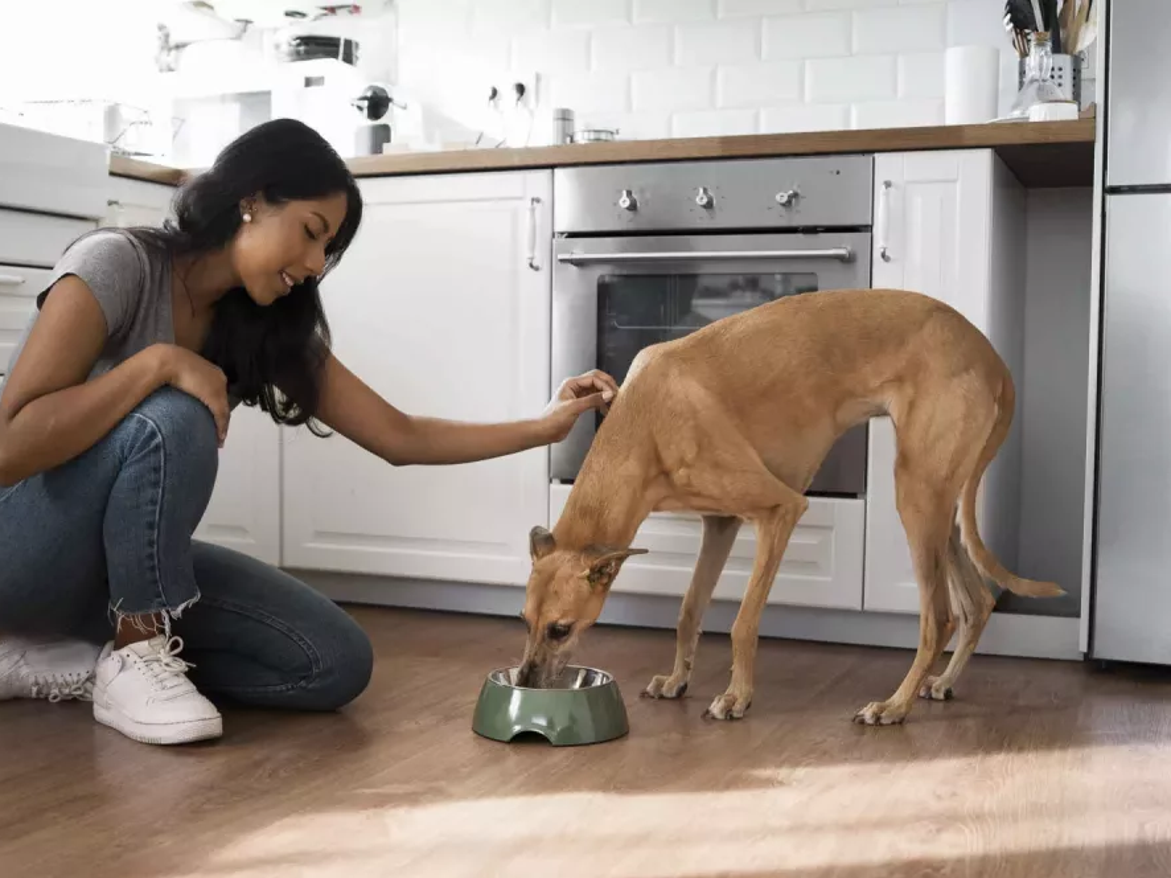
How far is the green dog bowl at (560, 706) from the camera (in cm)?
220.9
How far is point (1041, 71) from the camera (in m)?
3.17
